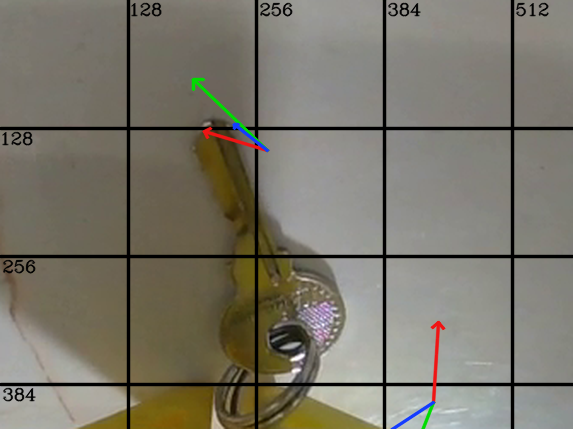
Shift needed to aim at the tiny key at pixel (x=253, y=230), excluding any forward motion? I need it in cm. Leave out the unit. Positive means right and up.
[0.2, 3.2]
